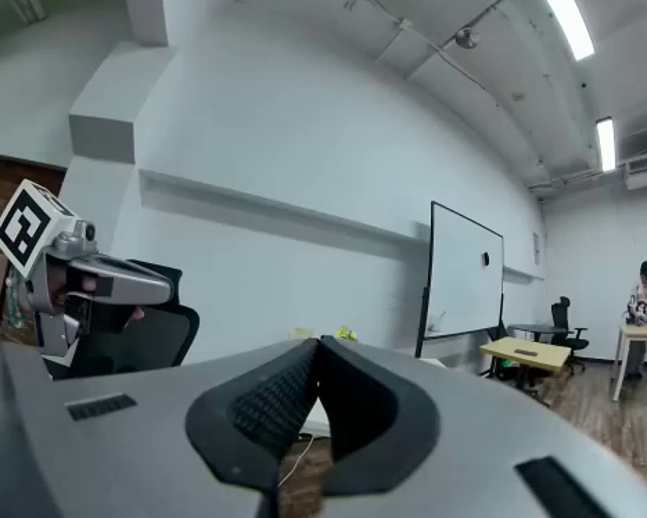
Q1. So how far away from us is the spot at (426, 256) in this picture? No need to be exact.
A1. 1.71 metres.

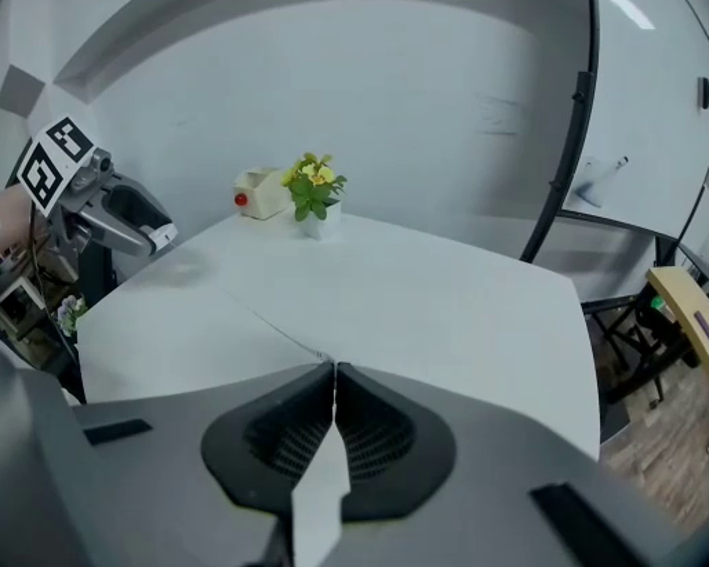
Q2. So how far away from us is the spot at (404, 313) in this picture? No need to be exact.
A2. 0.28 metres.

